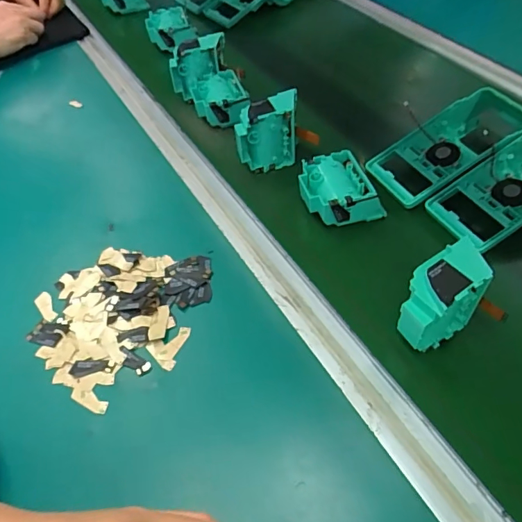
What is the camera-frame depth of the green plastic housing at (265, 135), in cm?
52.2
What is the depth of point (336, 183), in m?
0.456
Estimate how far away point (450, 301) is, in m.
0.348
